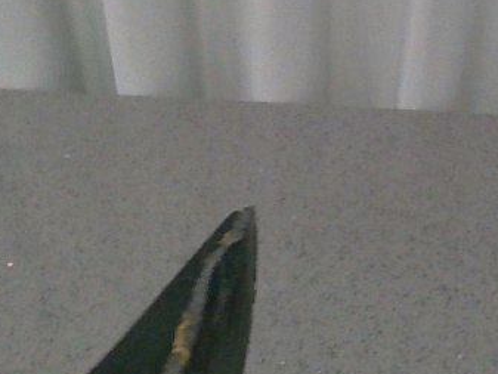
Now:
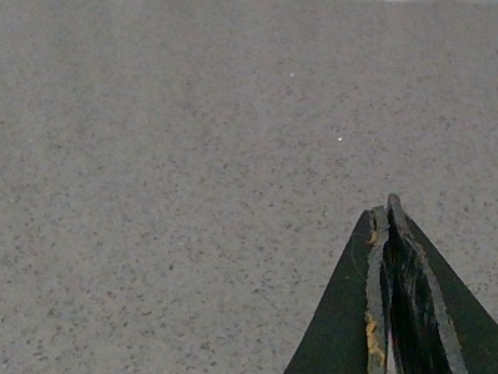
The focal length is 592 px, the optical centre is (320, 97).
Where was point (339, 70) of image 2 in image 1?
[341, 206]
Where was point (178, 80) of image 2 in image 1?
[176, 215]
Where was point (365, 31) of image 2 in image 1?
[374, 149]
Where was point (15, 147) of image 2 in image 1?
[3, 304]
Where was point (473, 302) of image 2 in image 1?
on the gripper
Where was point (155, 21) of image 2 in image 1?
[162, 128]
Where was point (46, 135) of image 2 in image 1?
[36, 289]
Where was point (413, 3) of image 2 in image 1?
[426, 109]
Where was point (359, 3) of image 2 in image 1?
[371, 108]
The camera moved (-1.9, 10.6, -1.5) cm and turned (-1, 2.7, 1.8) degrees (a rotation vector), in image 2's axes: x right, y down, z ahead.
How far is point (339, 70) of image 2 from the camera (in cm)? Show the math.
Match in image 1: (341, 206)
Lens distortion: small
Without the rotation = (341, 206) rotated by (1, -2.7, -1.8) degrees = (316, 195)
Shift in y = 195 - 70 = 125 px
Pixels from centre = 195 - 97 = 98 px
Depth = (focal length * move down - pixels from centre * move ahead) / shift = (592 * 10.6 - 98 * (-1.5)) / 125 = (6275.2 - (-147)) / 125 = 6422.2 / 125 = 51.4 cm
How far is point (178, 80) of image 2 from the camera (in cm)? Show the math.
Match in image 1: (176, 215)
Lens distortion: small
Without the rotation = (176, 215) rotated by (1, -2.7, -1.8) degrees = (150, 211)
Shift in y = 211 - 80 = 131 px
Pixels from centre = 211 - 97 = 114 px
Depth = (focal length * move down - pixels from centre * move ahead) / shift = (592 * 10.6 - 114 * (-1.5)) / 131 = (6275.2 - (-171)) / 131 = 6446.2 / 131 = 49.2 cm
